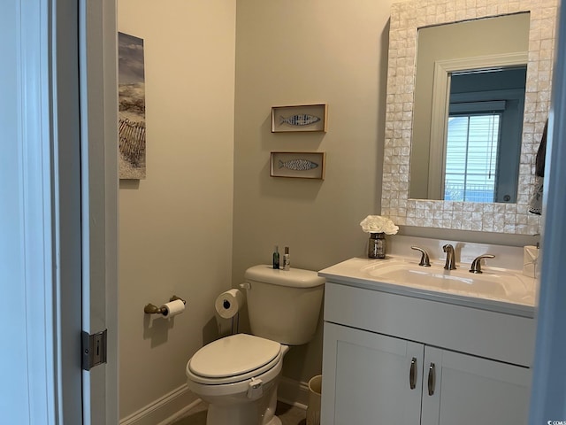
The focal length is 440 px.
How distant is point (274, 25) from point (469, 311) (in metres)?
1.73

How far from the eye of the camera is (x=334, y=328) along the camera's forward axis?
1792 mm

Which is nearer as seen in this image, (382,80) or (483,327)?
(483,327)

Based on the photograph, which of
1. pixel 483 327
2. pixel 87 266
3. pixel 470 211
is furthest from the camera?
pixel 470 211

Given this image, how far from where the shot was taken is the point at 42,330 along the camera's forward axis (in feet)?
2.59

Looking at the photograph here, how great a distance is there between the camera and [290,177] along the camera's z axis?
2.37 metres

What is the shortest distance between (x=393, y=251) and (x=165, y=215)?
1.11 metres

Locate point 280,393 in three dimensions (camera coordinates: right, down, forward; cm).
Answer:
(-1, 102, 250)

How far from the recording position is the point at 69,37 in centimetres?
75

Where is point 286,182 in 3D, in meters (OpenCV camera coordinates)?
(0.02, -0.16, 2.40)

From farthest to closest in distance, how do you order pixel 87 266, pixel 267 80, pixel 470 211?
pixel 267 80 > pixel 470 211 > pixel 87 266

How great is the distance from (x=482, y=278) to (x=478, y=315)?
1.08 feet

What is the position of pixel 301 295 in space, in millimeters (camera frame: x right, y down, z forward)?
(89, 405, 2176)

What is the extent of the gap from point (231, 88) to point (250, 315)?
127 cm

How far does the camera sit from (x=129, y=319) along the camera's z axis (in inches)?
79.4

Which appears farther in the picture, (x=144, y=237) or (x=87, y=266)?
(x=144, y=237)

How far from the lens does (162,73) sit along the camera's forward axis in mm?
2070

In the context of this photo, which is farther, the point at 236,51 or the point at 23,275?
the point at 236,51

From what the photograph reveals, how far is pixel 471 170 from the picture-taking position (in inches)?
75.7

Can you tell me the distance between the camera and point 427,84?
6.54 ft

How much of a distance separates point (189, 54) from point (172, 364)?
158 centimetres

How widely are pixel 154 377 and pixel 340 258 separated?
3.60 ft

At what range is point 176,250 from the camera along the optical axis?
225 centimetres
